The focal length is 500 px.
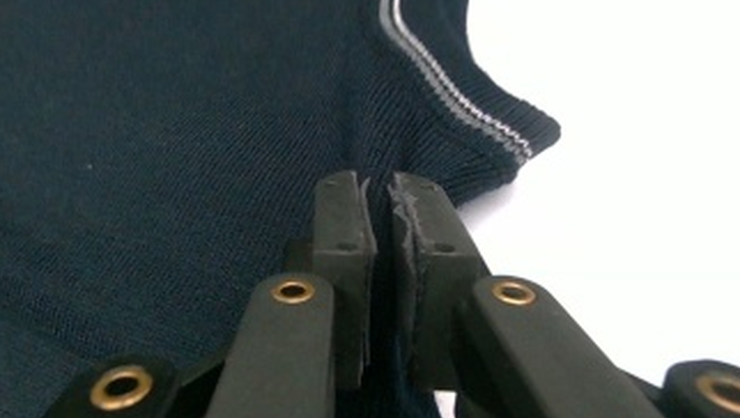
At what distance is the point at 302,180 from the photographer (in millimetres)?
146

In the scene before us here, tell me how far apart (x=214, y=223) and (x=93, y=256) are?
0.033m

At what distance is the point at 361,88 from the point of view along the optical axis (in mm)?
168

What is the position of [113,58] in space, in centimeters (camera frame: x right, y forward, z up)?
(-9.7, 18.1, 5.7)

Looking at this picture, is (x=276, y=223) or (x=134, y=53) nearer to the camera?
(x=276, y=223)

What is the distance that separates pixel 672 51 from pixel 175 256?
203mm

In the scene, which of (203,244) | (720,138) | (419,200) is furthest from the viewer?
(720,138)

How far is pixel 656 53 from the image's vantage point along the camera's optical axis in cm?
20.5

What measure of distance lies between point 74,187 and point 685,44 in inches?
9.23

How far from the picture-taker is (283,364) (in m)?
0.058

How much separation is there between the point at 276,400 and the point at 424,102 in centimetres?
12.2

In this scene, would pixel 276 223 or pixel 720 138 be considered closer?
pixel 276 223

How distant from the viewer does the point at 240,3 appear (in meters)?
0.199

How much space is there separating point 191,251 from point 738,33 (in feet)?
0.763

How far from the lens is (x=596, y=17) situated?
218mm

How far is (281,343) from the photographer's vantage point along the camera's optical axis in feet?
0.200

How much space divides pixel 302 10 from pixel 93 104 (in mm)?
87

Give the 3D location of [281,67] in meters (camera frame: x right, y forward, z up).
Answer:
(-0.033, 0.180, 0.052)

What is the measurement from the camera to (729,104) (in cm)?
19.1

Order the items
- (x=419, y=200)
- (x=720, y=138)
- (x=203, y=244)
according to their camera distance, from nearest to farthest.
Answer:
1. (x=419, y=200)
2. (x=203, y=244)
3. (x=720, y=138)

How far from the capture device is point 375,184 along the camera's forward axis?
0.135m

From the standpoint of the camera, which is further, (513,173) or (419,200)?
(513,173)

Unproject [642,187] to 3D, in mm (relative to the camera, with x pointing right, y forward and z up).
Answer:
(87, 166, 7)
